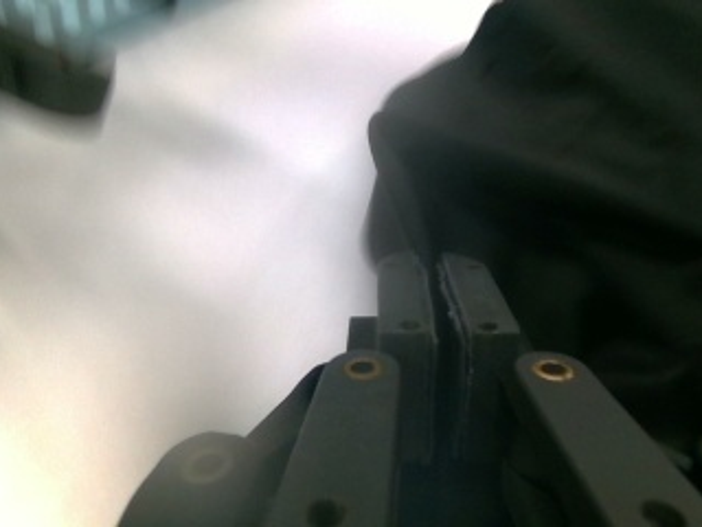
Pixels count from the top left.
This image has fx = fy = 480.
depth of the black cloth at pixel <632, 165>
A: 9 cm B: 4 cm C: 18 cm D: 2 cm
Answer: C
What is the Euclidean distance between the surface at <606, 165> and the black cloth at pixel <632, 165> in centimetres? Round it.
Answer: 1 cm
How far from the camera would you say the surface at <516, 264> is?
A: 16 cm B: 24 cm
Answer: A
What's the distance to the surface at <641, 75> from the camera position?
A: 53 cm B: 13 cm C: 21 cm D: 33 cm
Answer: C
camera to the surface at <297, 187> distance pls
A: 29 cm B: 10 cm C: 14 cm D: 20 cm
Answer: D
